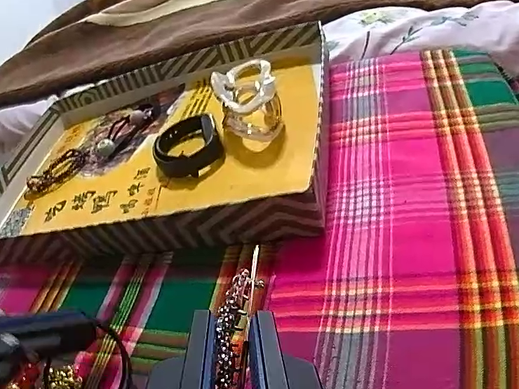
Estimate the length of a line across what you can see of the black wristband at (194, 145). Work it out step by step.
Actual size: about 5.1 cm
Edge pixels: (155, 160), (219, 137)
Size in the image = sqrt((219 - 155)^2 + (160 - 137)^2) = 68 px
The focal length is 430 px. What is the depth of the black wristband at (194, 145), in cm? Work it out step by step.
Distance from the camera = focal length * actual size / size in the image = 430 * 5.1 / 68 = 32.2 cm
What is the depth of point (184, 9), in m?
0.842
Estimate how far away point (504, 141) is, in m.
0.227
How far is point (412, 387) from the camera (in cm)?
15.7
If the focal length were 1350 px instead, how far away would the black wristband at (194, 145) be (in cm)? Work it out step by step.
Distance from the camera = focal length * actual size / size in the image = 1350 * 5.1 / 68 = 101.2 cm
